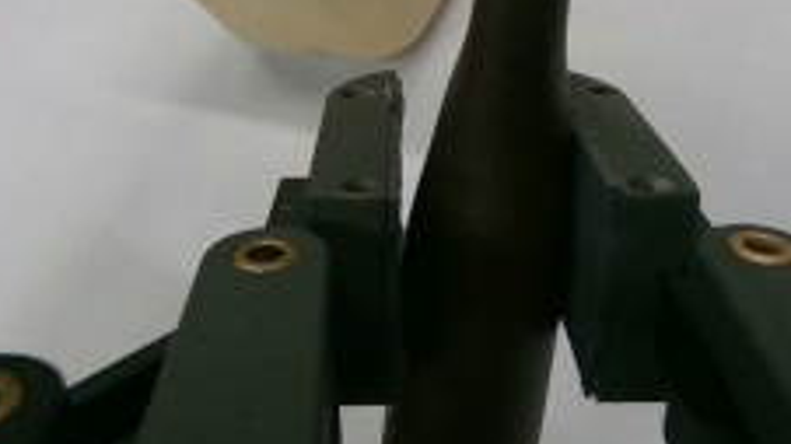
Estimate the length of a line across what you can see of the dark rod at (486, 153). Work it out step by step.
Physical size ≈ 1.6 cm
Edges: (431, 147), (570, 163)
Size in the image = √((570 - 431)² + (163 - 147)²) = 140 px
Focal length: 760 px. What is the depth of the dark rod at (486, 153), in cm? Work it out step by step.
Depth = focal length · physical size / size in the image = 760 · 1.6 / 140 = 8.7 cm
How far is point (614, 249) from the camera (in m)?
0.08
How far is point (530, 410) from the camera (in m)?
0.09
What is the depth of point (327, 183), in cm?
8.1
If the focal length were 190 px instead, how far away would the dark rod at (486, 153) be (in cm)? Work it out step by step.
Depth = focal length · physical size / size in the image = 190 · 1.6 / 140 = 2.2 cm
